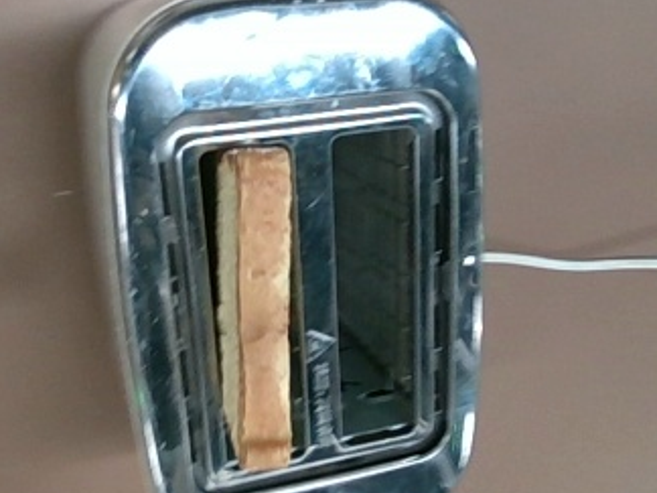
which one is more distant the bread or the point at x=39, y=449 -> The point at x=39, y=449
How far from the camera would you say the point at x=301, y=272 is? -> 31.6 cm
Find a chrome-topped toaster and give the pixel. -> x=297, y=74
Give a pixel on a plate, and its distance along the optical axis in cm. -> I can't see the plate here.
